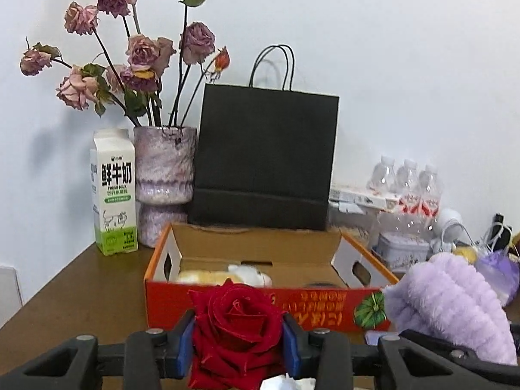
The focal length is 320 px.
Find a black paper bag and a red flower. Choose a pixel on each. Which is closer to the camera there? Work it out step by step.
Black paper bag: pixel (265, 149), depth ≈ 56.2 cm
Red flower: pixel (236, 335), depth ≈ 11.9 cm
Compare the depths: 11.9 < 56.2
Answer: red flower
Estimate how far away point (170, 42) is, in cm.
42.9
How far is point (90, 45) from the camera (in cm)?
58.9
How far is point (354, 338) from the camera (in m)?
0.379
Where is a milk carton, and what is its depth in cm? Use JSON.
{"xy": [112, 154], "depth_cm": 52.1}
